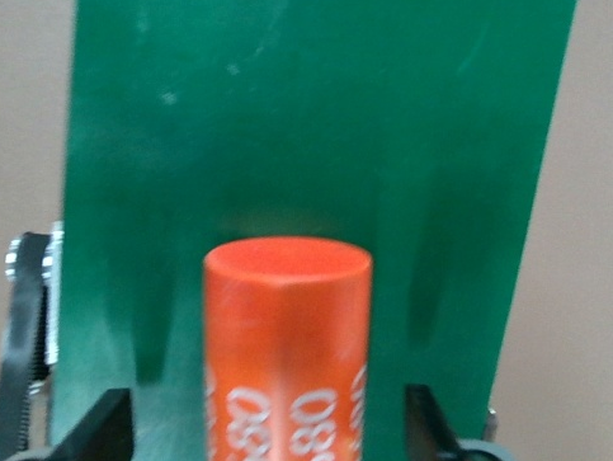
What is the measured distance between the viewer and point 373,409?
0.563 ft

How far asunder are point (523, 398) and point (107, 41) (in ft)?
0.846

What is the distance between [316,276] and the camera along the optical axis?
0.116 meters

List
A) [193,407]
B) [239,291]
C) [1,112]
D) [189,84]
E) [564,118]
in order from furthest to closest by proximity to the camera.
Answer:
[564,118] → [1,112] → [193,407] → [189,84] → [239,291]

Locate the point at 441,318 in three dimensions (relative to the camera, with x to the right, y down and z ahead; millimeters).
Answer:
(45, 29, 166)

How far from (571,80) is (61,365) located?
24.6 cm

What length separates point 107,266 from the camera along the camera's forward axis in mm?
152

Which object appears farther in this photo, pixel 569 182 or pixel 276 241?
pixel 569 182

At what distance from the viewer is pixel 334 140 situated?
0.150 meters

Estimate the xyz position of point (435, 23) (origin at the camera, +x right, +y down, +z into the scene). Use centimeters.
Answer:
(3.9, -6.2, 14.5)

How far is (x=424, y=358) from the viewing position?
170 millimetres

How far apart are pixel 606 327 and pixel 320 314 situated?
0.216 m

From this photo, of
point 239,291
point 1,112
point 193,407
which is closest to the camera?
point 239,291

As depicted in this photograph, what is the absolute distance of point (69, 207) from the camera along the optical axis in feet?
0.477

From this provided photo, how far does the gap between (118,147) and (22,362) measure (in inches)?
3.63

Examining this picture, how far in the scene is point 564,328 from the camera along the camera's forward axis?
259 mm

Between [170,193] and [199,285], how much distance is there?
30 millimetres

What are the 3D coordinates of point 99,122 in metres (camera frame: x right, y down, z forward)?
(-0.060, -0.031, 0.142)

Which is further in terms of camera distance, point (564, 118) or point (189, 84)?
point (564, 118)

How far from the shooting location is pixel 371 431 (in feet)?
0.571

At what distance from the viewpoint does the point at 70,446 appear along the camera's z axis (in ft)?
0.390

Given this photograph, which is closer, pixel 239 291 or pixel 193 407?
pixel 239 291

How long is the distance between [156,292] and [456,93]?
0.367 ft
